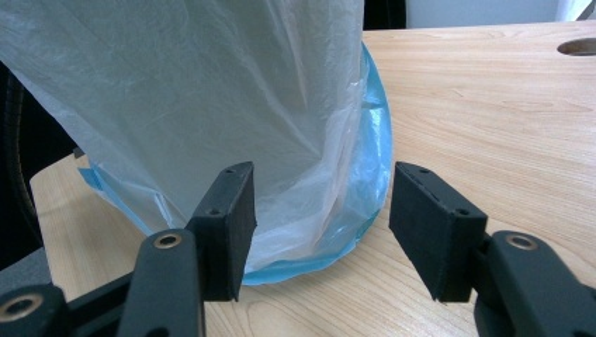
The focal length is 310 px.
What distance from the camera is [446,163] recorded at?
24.3 cm

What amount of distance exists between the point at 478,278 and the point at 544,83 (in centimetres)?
31.5

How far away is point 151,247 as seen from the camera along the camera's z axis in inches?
2.54

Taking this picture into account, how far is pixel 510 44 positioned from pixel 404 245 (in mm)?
407

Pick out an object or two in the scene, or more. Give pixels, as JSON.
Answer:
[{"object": "bag", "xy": [212, 91]}]

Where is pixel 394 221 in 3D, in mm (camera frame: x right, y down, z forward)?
(33, 18, 103)

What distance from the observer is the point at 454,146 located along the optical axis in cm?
25.5

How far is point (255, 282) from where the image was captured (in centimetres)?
17.9

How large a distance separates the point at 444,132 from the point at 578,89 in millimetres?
124

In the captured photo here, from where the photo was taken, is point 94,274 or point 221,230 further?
point 94,274

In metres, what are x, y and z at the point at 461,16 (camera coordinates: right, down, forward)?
(0.867, -0.802, 1.599)

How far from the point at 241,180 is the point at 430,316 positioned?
13.1 centimetres

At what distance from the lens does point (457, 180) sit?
0.225m

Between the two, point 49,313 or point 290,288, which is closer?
point 49,313

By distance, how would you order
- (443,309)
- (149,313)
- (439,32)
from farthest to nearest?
(439,32) → (443,309) → (149,313)

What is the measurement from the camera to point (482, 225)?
69 mm

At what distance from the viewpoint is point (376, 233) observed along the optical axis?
20.8cm

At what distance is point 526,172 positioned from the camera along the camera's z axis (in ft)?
0.701
